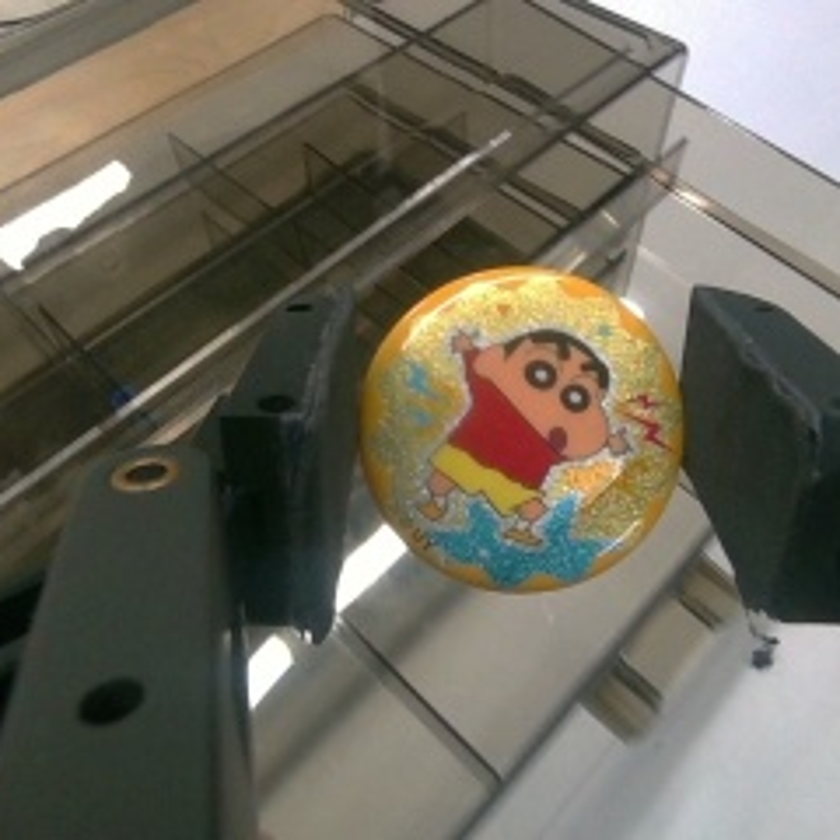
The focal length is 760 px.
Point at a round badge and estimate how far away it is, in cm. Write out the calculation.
Pixel: (519, 428)
Opposite edges: (521, 267), (521, 589)
Size in the image = 589 − 267 = 322 px
Actual size ≈ 4.2 cm
Depth = focal length × actual size ÷ size in the image = 760 × 4.2 ÷ 322 = 9.9 cm
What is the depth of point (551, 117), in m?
0.172
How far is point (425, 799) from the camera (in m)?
0.188
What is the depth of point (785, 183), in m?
0.180
